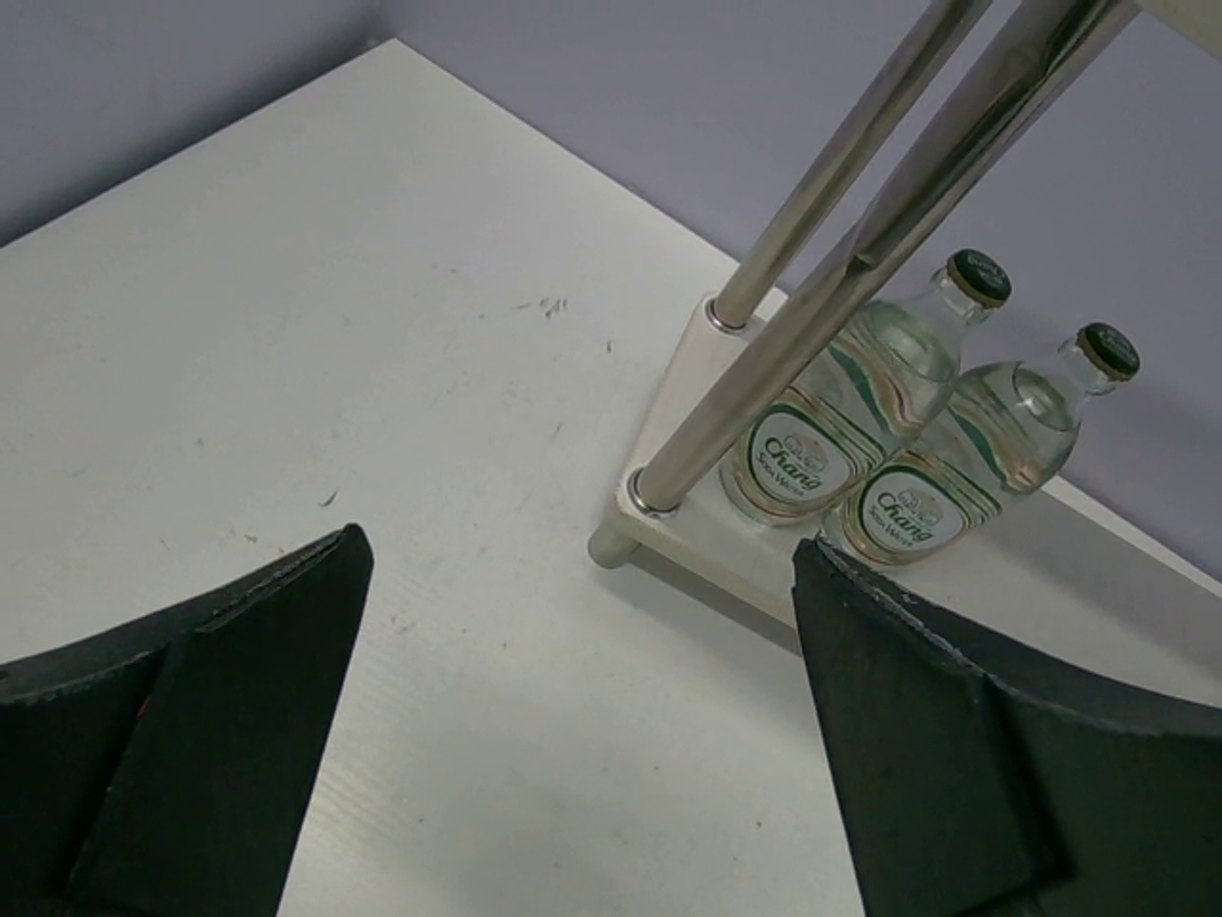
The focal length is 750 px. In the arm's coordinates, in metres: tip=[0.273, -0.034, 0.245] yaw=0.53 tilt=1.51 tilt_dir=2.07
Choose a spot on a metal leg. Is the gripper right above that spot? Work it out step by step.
Metal leg: at (1051, 39)
Going straight down, the gripper lands at: (378, 787)
Offset right in the image ≈ 0.091 m
Offset up in the image ≈ 0.128 m
Image right, in the arm's axes = (cos(yaw), sin(yaw)) = (cos(0.53), sin(0.53)) = (0.863, 0.506)
Image up, in the arm's axes = (-sin(yaw), cos(yaw)) = (-0.506, 0.863)
Move = offset right × image right + offset up × image up = 0.091 × (0.863, 0.506) + 0.128 × (-0.506, 0.863) = (0.014, 0.157) m
New position = tip + move = (0.273, -0.034) + (0.014, 0.157) = (0.287, 0.123) m
Distance to move = √(0.014² + 0.157²) = 0.158 m
Lined up (within 0.02 m)? 0.158 ≥ 0.02, so no
